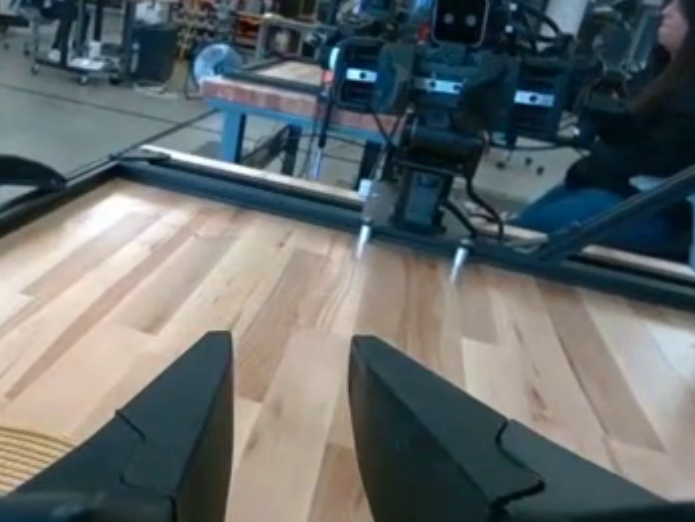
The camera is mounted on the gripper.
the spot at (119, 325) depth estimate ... 46cm
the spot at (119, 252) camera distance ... 58cm
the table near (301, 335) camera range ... 51cm
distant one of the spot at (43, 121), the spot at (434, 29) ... the spot at (43, 121)
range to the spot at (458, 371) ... 51cm
